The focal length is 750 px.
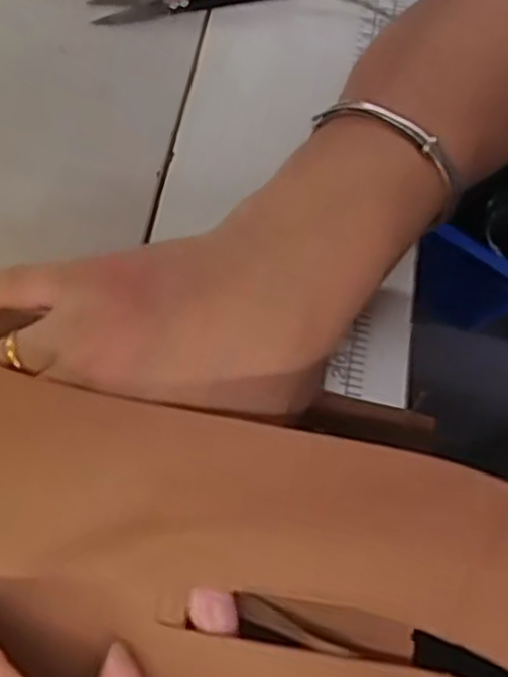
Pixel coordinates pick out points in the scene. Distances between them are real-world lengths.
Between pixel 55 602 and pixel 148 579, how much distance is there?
0.101ft

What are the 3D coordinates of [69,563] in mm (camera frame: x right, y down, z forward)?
(-60, 70, 252)

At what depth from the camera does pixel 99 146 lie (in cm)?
32.5

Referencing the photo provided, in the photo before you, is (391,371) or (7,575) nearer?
(7,575)

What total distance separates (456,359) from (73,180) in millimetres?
287

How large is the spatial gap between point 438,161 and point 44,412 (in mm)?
162

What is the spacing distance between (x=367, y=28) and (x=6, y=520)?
274 millimetres

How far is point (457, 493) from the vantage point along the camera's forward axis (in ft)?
0.766

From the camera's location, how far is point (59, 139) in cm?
32.4

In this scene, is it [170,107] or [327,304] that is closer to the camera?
[327,304]

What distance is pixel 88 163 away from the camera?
32.2 cm

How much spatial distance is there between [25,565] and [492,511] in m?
0.143

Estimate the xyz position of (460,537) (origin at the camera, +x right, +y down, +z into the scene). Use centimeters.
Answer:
(5.9, 5.6, 24.0)

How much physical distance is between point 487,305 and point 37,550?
704 mm

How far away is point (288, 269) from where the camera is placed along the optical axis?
0.833ft

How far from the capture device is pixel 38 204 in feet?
1.019

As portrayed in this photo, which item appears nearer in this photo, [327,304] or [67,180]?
[327,304]

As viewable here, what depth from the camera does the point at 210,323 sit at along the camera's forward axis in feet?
0.813

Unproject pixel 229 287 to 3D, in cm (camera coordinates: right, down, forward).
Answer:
(-0.9, -1.7, 25.2)

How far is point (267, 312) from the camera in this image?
251mm

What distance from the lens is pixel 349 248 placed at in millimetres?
254
